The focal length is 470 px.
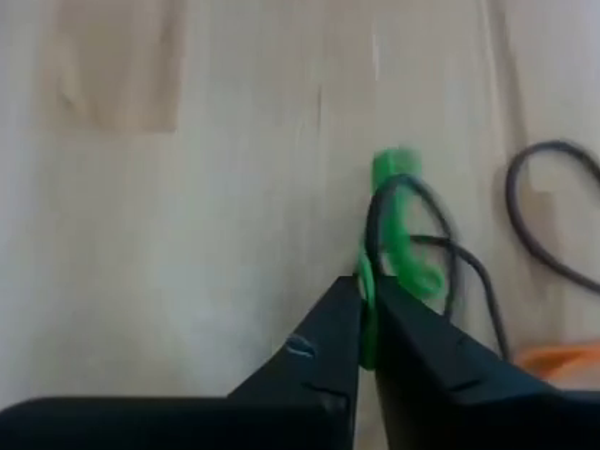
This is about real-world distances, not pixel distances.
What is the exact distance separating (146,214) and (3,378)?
0.055 meters

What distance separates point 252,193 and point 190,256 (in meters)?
0.025

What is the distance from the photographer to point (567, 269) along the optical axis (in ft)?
0.428

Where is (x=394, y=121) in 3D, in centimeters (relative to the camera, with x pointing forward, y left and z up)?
(14.1, -2.9, 3.2)

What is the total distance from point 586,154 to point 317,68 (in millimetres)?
87

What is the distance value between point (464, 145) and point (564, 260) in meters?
0.045

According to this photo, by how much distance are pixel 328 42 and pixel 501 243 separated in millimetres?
81

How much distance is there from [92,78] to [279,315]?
0.294ft

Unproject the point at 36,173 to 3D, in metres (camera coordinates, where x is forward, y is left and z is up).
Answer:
(0.136, 0.074, 0.015)

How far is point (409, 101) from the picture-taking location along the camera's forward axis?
142 mm

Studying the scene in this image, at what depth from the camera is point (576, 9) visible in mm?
151

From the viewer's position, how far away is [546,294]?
0.130 m

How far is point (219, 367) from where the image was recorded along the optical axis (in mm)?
125

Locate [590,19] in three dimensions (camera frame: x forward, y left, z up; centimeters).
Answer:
(15.0, -9.7, 6.9)

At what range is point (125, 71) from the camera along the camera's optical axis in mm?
143

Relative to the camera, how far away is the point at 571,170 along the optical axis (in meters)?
0.138

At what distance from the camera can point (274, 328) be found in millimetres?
127

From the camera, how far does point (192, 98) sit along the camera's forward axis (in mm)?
142
